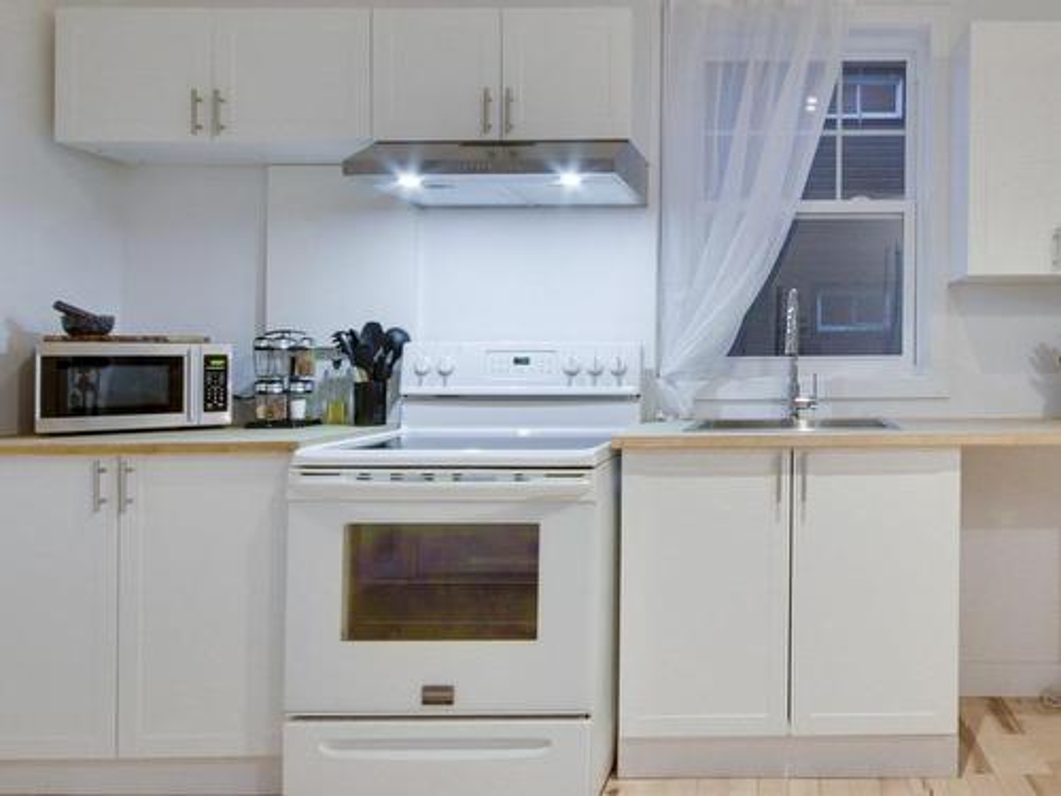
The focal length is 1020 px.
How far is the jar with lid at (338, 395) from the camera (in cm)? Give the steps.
Edge pixels: (336, 357), (336, 424)
Real span ≈ 21.8 cm
Span in pixels = 424 − 357 = 67 px
Depth = focal length × real span / span in pixels = 1020 × 21.8 / 67 = 331.9 cm
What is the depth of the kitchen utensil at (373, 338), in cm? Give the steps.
Edge pixels: (373, 320), (373, 355)
Real span ≈ 11.1 cm
Span in pixels = 355 − 320 = 35 px
Depth = focal length × real span / span in pixels = 1020 × 11.1 / 35 = 323.5 cm
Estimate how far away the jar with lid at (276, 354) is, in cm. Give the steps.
Edge pixels: (273, 330), (273, 379)
Real span ≈ 15.6 cm
Span in pixels = 379 − 330 = 49 px
Depth = focal length × real span / span in pixels = 1020 × 15.6 / 49 = 324.7 cm
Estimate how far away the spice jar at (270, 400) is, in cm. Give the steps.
Edge pixels: (271, 378), (271, 424)
Real span ≈ 14.1 cm
Span in pixels = 424 − 378 = 46 px
Depth = focal length × real span / span in pixels = 1020 × 14.1 / 46 = 312.7 cm
